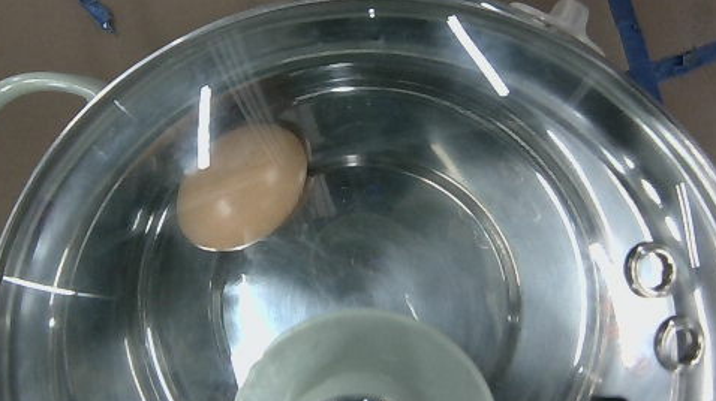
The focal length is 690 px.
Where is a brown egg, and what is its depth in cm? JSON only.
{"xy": [232, 202], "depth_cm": 27.1}
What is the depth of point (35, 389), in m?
0.229
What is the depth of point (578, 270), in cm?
25.8
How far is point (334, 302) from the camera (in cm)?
30.3
